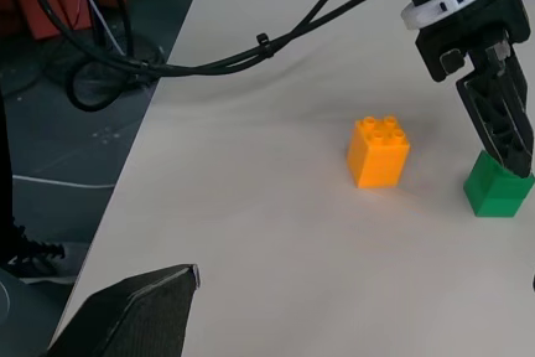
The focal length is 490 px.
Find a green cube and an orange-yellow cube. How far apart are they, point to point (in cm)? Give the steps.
Green cube: at (498, 187), depth ≈ 33.2 cm
Orange-yellow cube: at (378, 153), depth ≈ 32.7 cm
Difference in the image plane ≈ 8.5 cm
Depth difference = 33.2 − 32.7 = 0.5 cm
Distance = √(difference in the image plane² + depth difference²) = √(8.5² + 0.5²) = 8.5 cm
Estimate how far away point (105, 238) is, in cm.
28.7
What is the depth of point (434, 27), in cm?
27.4
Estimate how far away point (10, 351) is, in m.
0.379
